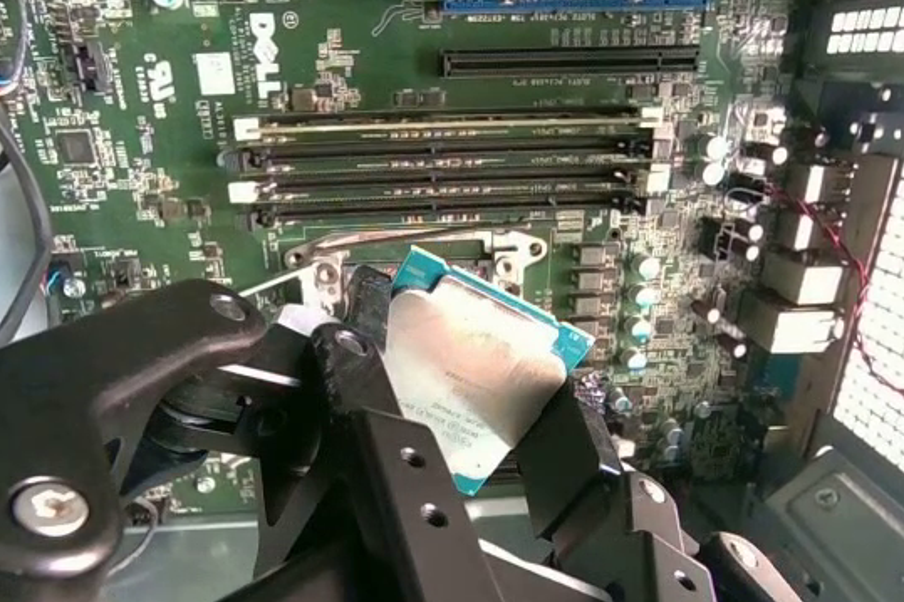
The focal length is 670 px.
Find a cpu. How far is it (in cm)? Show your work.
Location: (477, 369)
Edge pixels: (386, 339), (535, 419)
Size in the image = √((535 - 386)² + (419 - 339)²) = 169 px
Actual size ≈ 3.7 cm
Depth = focal length × actual size / size in the image = 670 × 3.7 / 169 = 14.7 cm
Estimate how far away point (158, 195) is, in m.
0.245
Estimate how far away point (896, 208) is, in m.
0.225
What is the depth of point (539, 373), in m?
0.140
